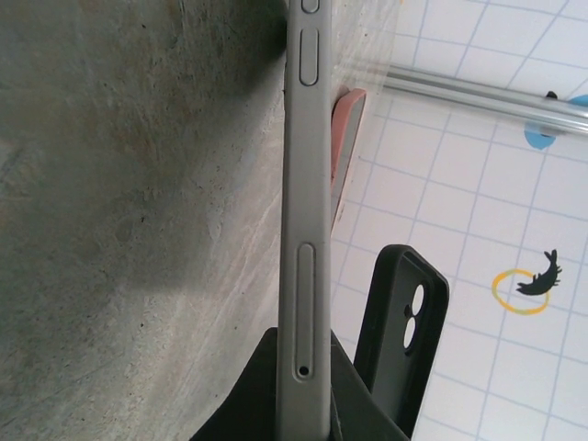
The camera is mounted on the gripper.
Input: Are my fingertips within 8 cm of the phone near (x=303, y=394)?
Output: Yes.
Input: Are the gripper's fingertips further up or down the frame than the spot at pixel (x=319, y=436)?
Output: Up.
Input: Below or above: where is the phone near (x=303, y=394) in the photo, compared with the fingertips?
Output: Below.
